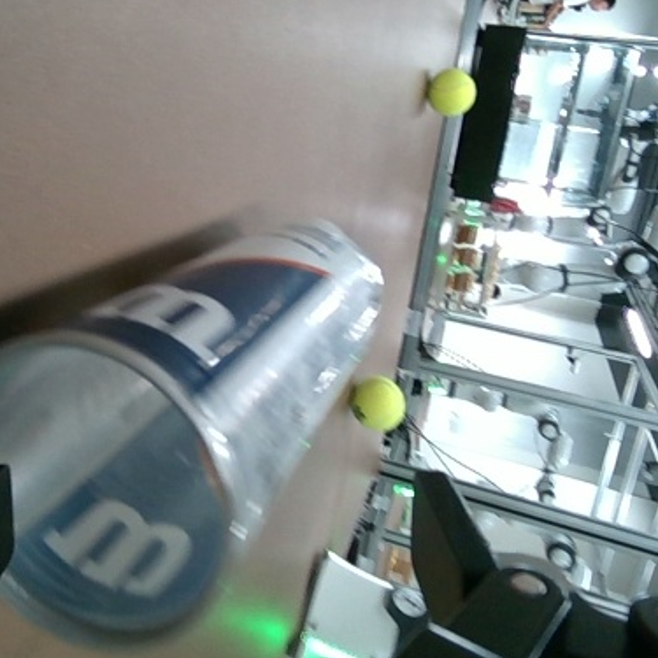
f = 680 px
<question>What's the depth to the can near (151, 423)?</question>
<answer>Looks like 16.8 centimeters.</answer>
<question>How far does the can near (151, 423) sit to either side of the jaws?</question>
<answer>Should be 1.5 centimeters left.</answer>
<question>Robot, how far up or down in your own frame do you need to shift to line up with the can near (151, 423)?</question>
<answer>Target offset 1.9 centimeters up.</answer>
